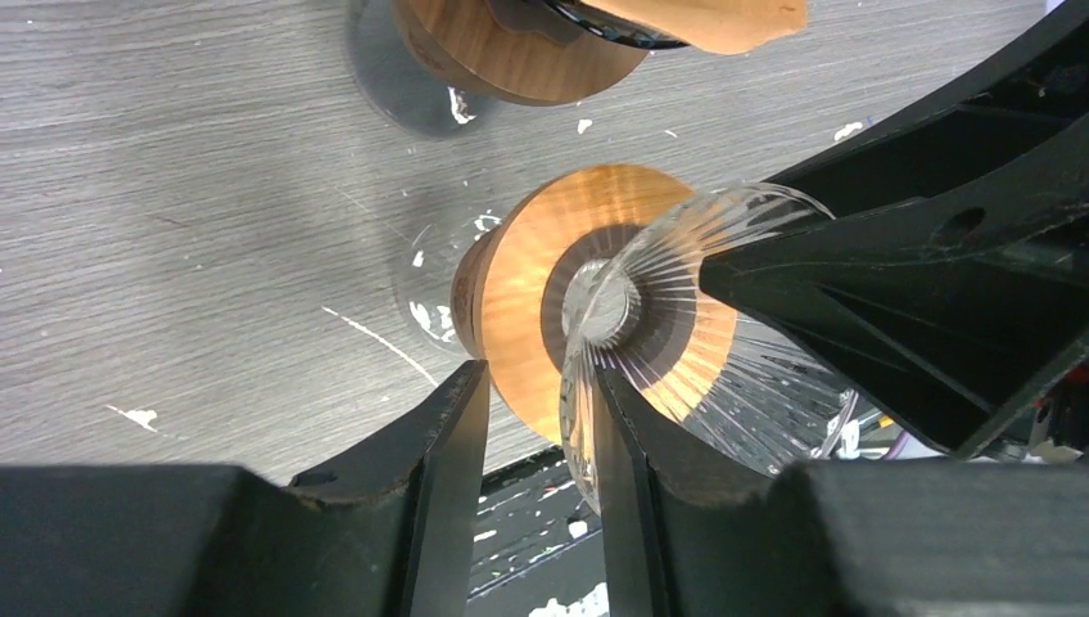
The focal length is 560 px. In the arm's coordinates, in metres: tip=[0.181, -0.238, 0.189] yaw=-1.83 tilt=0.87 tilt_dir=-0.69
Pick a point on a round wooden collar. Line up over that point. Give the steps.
Round wooden collar: at (602, 202)
Where the gripper would land: (497, 360)
Offset right in the picture ≈ 0.036 m
Offset up in the picture ≈ 0.050 m
Picture right, in the arm's axes = (cos(yaw), sin(yaw)) = (cos(-1.83), sin(-1.83)) = (-0.256, -0.967)
Picture up, in the arm's axes = (-sin(yaw), cos(yaw)) = (0.967, -0.256)
Move = offset right × picture right + offset up × picture up = 0.036 × (-0.256, -0.967) + 0.050 × (0.967, -0.256) = (0.039, -0.048) m
Goal = tip + move = (0.181, -0.238) + (0.039, -0.048) = (0.220, -0.286) m
Length of the move = √(0.039² + (-0.048)²) = 0.062 m
Lined up before the move (within 0.02 m)? 0.062 ≥ 0.02, so no
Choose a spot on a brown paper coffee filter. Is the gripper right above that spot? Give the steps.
Brown paper coffee filter: at (723, 26)
Where the gripper would land: (497, 360)
Offset right in the picture ≈ 0.022 m
Offset up in the picture ≈ 0.079 m
Picture right, in the arm's axes = (cos(yaw), sin(yaw)) = (cos(-1.83), sin(-1.83)) = (-0.256, -0.967)
Picture up, in the arm's axes = (-sin(yaw), cos(yaw)) = (0.967, -0.256)
Move = offset right × picture right + offset up × picture up = 0.022 × (-0.256, -0.967) + 0.079 × (0.967, -0.256) = (0.071, -0.041) m
Goal = tip + move = (0.181, -0.238) + (0.071, -0.041) = (0.252, -0.279) m
Length of the move = √(0.071² + (-0.041)²) = 0.082 m
Lined up (within 0.02 m)? 0.082 ≥ 0.02, so no
